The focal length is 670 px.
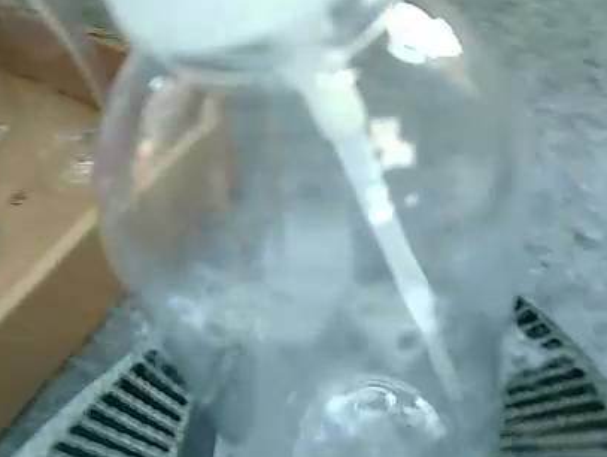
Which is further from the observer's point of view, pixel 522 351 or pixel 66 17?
pixel 66 17

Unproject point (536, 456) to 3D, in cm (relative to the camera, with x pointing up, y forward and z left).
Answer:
(-2.9, 8.8, -2.9)

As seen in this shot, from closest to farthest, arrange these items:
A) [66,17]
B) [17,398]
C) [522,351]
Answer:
[522,351] → [17,398] → [66,17]

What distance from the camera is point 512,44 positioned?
12.04 inches

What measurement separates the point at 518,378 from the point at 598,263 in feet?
0.482

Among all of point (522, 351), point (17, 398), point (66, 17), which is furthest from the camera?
point (66, 17)

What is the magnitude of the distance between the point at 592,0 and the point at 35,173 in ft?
0.869

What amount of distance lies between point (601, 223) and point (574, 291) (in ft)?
0.104

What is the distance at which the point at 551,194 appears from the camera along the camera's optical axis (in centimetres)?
25.0

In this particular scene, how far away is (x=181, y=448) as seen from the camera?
96 mm

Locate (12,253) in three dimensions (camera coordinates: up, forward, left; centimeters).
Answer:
(-0.9, 25.0, 11.0)

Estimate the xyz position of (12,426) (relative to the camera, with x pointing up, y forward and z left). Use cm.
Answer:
(-6.1, 20.7, 9.0)

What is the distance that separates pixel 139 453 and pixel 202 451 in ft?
0.051

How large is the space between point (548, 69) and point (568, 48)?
0.058 ft

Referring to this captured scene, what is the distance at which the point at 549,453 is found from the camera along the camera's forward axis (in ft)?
0.287

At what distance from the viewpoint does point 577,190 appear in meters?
0.250

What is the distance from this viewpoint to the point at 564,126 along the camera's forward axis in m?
0.271

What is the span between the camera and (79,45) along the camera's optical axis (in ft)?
0.791

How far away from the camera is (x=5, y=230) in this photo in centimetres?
25.8

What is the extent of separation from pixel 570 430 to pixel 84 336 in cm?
16.9

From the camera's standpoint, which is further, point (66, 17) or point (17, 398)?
point (66, 17)

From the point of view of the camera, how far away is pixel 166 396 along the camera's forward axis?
10.3 cm
